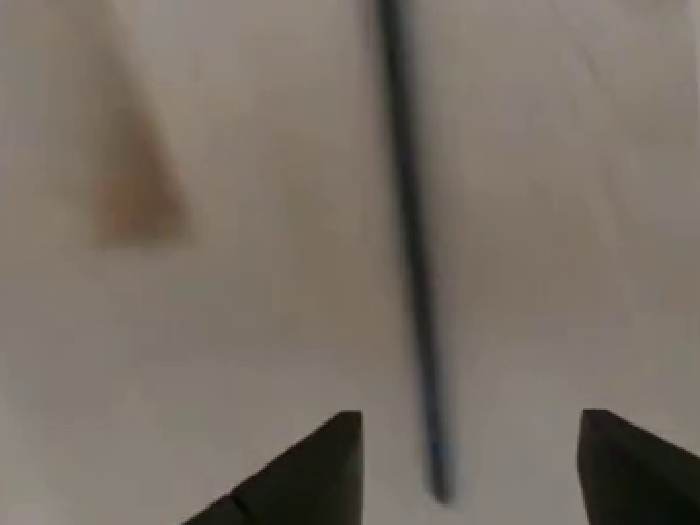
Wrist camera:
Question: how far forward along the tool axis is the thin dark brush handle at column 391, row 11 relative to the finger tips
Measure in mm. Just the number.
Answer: 27

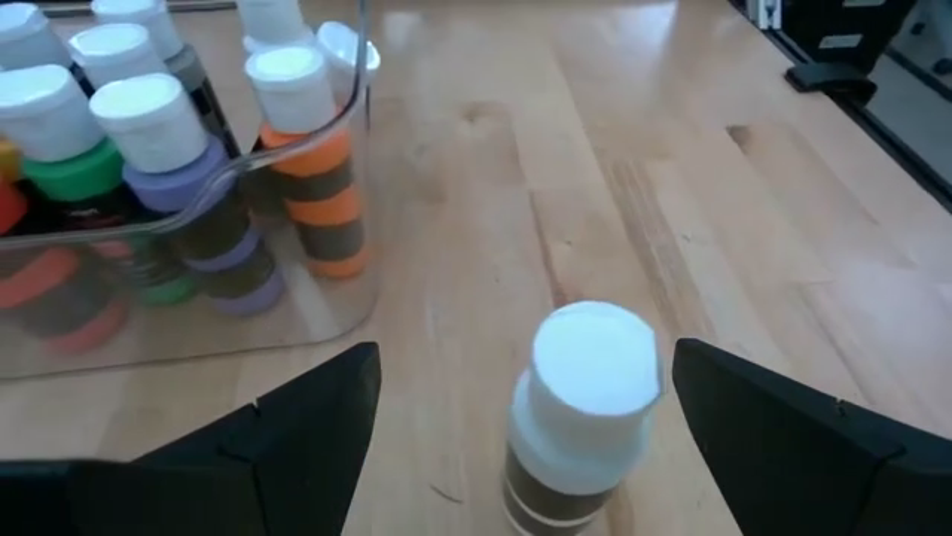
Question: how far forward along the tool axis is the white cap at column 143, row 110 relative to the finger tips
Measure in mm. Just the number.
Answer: 61

